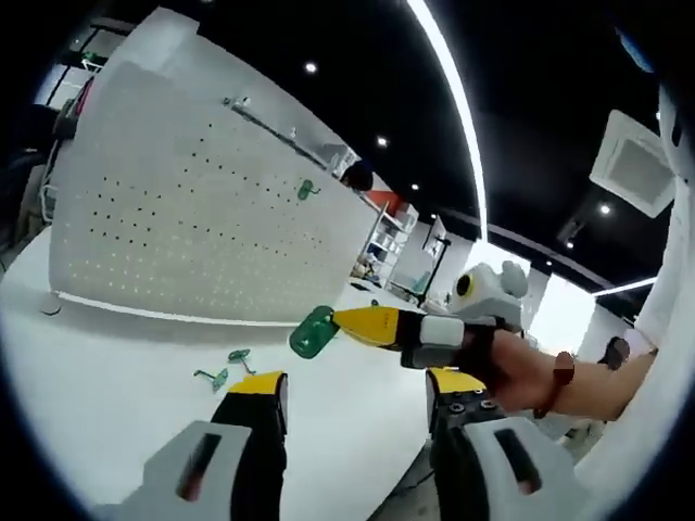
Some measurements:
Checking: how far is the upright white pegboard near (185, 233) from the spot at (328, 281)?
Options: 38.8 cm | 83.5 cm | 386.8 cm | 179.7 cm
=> 38.8 cm
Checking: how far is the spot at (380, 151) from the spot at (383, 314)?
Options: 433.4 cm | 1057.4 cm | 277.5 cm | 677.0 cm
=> 433.4 cm
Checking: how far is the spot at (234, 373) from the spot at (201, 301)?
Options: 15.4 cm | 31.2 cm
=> 15.4 cm
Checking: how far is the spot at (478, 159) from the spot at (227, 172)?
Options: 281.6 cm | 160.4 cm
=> 281.6 cm
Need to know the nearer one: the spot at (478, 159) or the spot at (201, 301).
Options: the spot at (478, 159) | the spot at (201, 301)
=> the spot at (201, 301)
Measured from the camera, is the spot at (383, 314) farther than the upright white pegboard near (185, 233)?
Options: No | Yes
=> No
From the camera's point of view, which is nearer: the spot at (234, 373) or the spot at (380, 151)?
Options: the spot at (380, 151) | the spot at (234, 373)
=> the spot at (234, 373)
